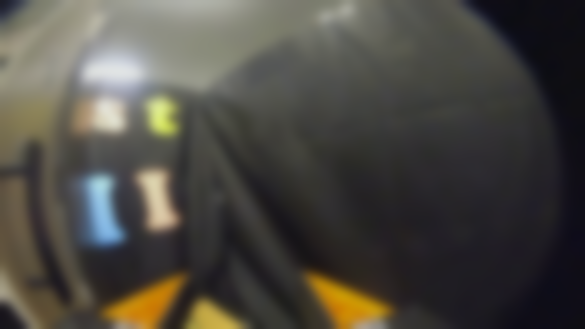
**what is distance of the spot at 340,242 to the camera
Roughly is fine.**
~648 mm

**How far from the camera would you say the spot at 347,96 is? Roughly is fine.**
~655 mm

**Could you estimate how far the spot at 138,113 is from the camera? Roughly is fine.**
~846 mm

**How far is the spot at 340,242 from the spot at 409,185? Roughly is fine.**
~307 mm

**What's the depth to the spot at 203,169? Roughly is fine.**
~1058 mm

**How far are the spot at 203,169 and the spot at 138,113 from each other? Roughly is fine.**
~505 mm

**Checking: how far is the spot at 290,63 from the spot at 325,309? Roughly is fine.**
~917 mm

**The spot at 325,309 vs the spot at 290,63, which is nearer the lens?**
The spot at 325,309

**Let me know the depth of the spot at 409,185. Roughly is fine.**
~536 mm

